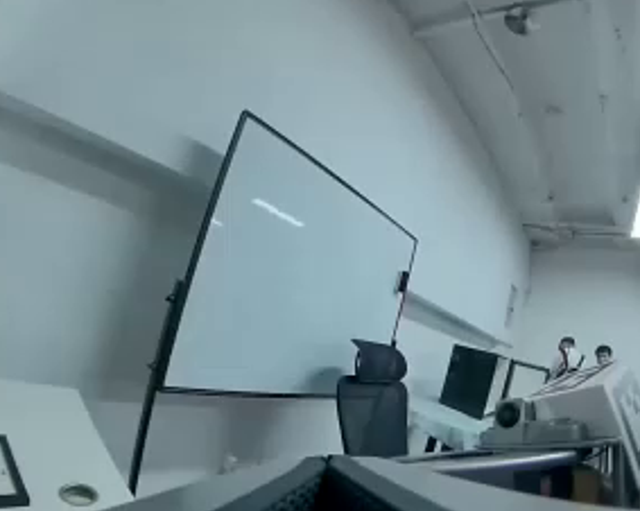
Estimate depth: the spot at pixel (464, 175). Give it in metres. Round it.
2.73 metres

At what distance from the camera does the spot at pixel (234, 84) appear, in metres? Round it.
1.19 metres

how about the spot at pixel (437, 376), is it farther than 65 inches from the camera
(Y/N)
Y

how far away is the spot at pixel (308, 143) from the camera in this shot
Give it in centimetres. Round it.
147 centimetres

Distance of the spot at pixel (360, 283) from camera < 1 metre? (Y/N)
N

